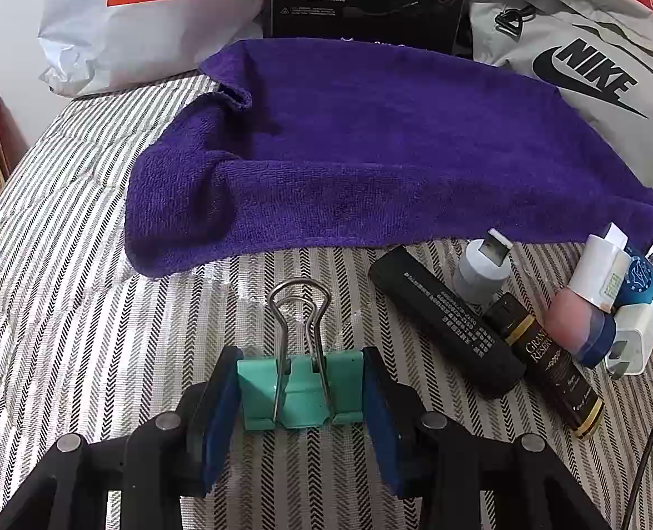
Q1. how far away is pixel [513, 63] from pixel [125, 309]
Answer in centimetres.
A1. Estimated: 42.8 centimeters.

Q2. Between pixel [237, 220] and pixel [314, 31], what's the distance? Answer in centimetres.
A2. They're about 27.8 centimeters apart.

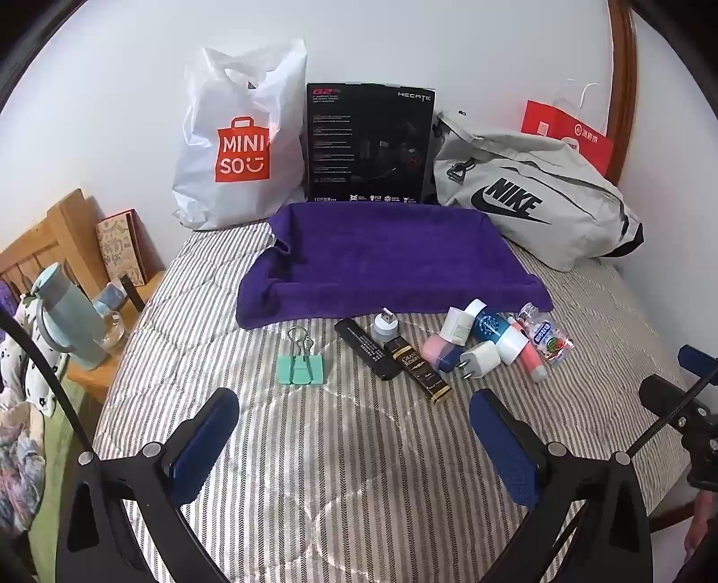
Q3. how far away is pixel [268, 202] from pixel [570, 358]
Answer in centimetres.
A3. Estimated: 49.8 centimeters.

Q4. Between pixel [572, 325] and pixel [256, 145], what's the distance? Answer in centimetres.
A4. They're about 51.5 centimeters apart.

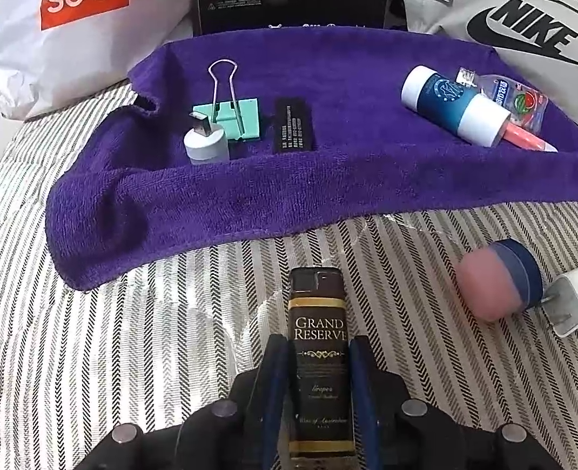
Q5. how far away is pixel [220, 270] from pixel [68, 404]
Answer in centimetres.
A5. Estimated: 9.6 centimeters.

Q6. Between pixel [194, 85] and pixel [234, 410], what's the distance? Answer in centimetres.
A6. They're about 25.3 centimeters apart.

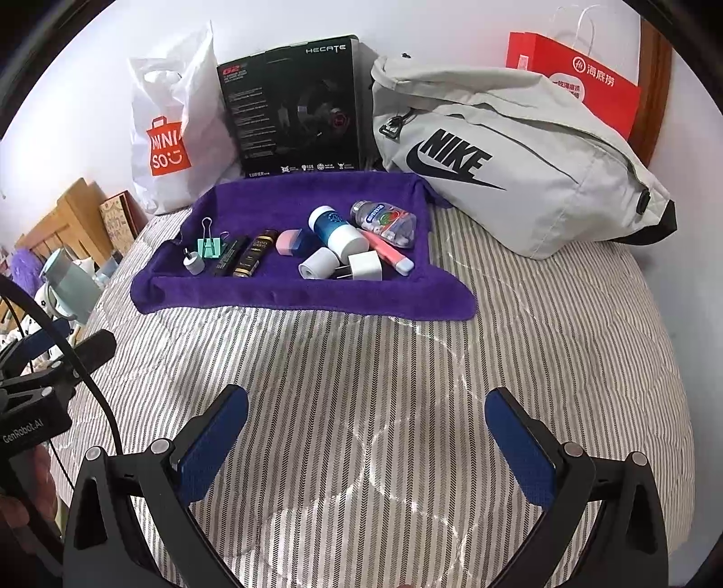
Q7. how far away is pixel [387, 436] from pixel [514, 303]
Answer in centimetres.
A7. Estimated: 18.2 centimeters.

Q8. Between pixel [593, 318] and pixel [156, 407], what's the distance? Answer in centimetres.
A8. They're about 48.5 centimeters apart.

